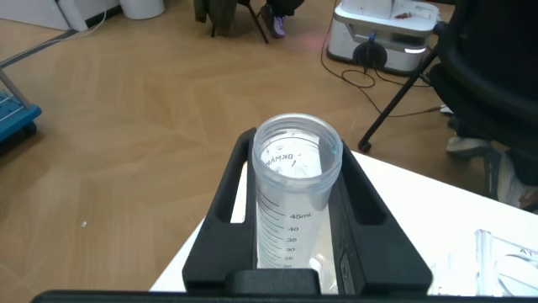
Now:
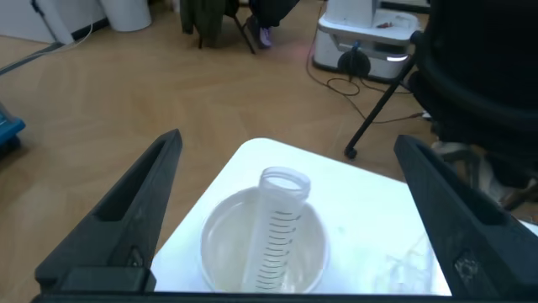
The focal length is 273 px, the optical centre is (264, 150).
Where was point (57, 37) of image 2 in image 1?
[71, 24]
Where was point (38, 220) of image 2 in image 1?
[54, 205]
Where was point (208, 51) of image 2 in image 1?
[221, 40]
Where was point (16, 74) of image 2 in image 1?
[32, 61]
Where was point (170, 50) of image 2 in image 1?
[182, 38]
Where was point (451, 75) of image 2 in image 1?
[476, 68]
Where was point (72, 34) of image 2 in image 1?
[86, 21]
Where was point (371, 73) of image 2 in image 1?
[387, 65]
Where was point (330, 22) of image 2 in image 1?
[346, 11]
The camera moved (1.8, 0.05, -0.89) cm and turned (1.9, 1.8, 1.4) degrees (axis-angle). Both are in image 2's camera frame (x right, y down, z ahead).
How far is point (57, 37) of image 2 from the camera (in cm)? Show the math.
In image 1: (71, 24)
Lens distortion: small
With the camera's turn undone = (71, 24) rotated by (-1.9, -1.8, -1.4) degrees = (58, 37)
Shift in x = 58 − 57 = 1 px, too small to triangulate
Depth ≈ 219.9 cm
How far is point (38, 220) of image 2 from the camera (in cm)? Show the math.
In image 1: (54, 205)
Lens distortion: small
With the camera's turn undone = (54, 205) rotated by (-1.9, -1.8, -1.4) degrees = (40, 221)
Shift in x = 40 − 38 = 2 px, too small to triangulate
Depth ≈ 108.4 cm
